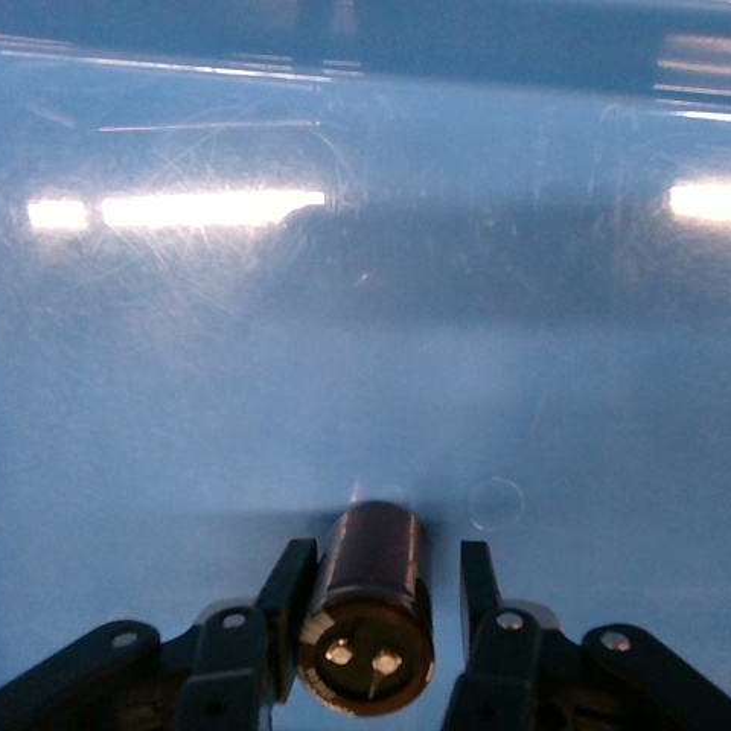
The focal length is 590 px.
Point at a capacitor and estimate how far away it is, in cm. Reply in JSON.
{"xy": [366, 663], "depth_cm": 12.4}
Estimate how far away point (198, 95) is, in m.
0.140
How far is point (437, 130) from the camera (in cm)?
14.3
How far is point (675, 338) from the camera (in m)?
0.156
